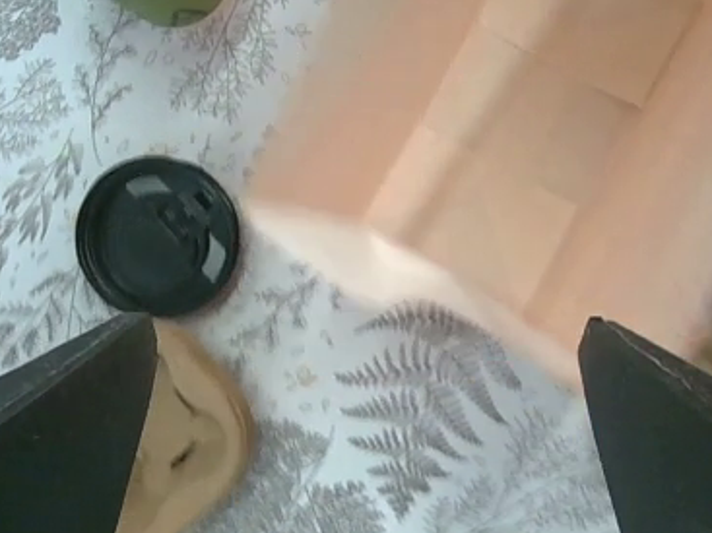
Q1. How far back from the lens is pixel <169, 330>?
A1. 399mm.

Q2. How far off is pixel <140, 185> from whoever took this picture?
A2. 443mm.

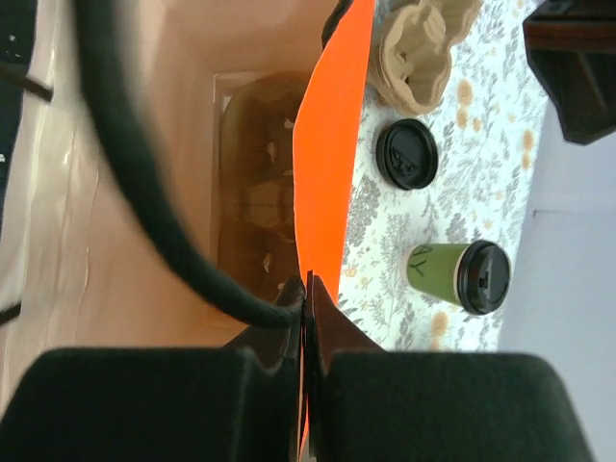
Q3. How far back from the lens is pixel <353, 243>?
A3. 474mm.

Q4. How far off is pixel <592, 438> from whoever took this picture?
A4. 562mm.

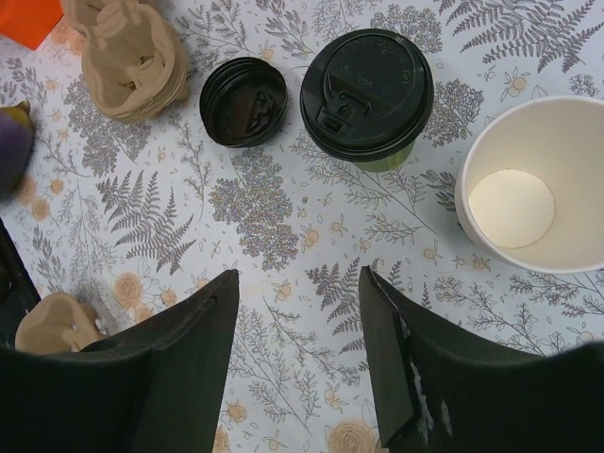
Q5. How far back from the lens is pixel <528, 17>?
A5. 322mm.

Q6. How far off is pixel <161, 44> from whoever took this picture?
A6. 361mm.

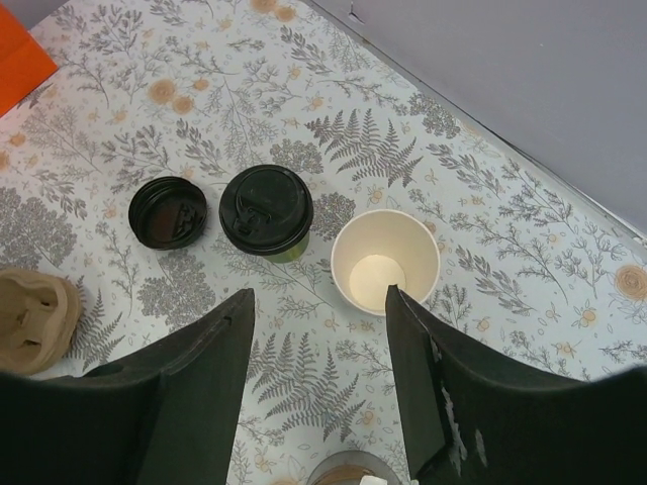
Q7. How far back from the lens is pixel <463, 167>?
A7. 494mm.

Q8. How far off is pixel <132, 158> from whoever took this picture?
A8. 527mm.

